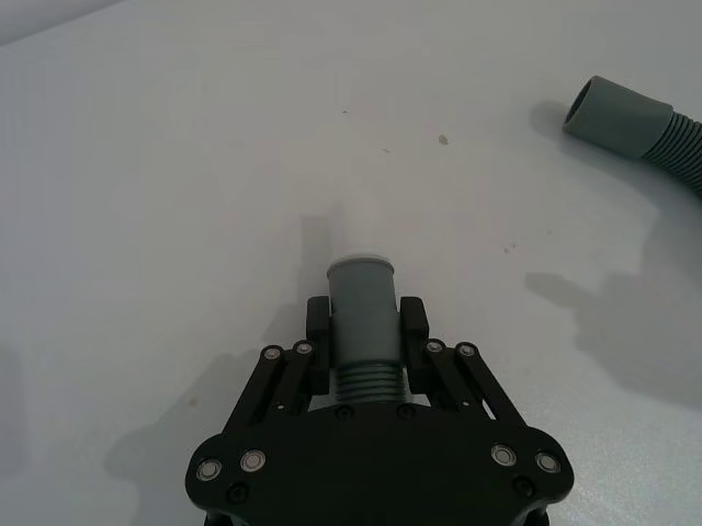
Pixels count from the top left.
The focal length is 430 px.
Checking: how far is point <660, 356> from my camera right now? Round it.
The scene depth at point <660, 356> is 18 centimetres.
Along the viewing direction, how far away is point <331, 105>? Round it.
Point <331, 105> is at a depth of 23 centimetres.
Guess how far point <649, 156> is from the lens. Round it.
Point <649, 156> sits 22 centimetres from the camera.
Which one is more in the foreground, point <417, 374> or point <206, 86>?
Of point <417, 374> and point <206, 86>, the camera is closer to point <417, 374>.
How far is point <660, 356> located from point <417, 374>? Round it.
Measured point to point, point <660, 356> and point <417, 374> are 12 centimetres apart.
